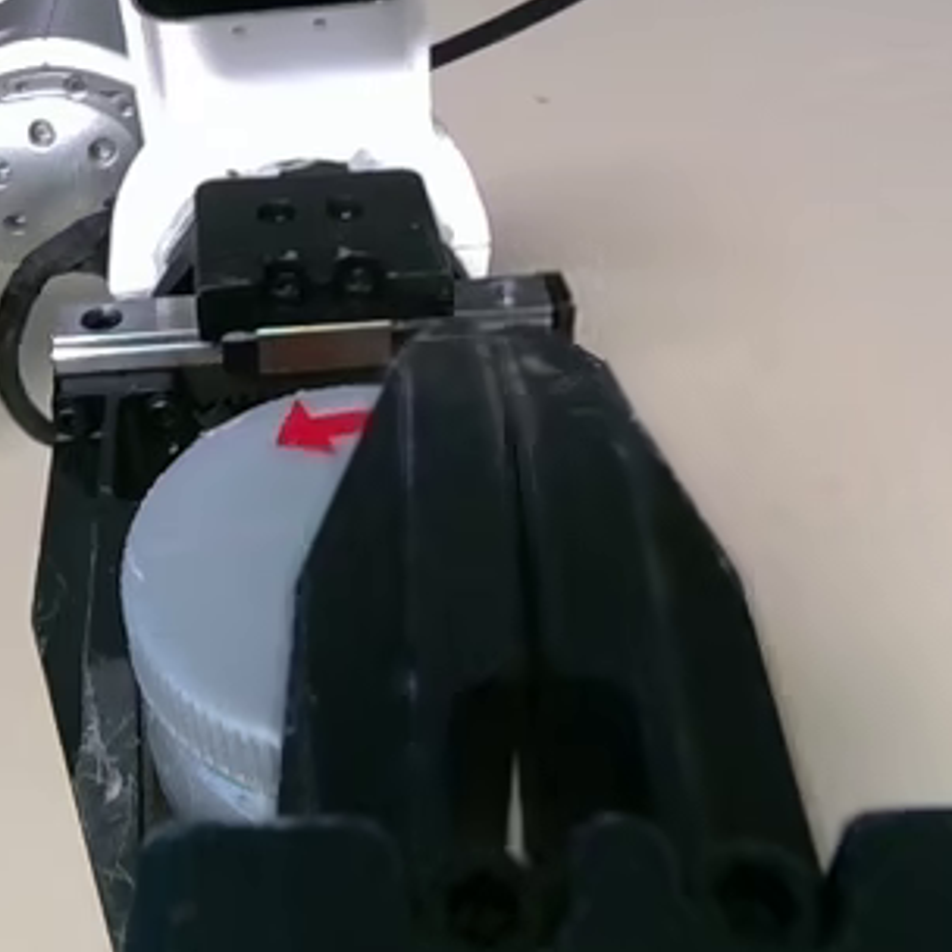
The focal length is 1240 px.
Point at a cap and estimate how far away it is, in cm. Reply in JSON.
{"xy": [220, 593], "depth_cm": 11.9}
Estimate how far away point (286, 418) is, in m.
0.140
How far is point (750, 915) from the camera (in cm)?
6.5
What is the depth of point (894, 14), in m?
0.618
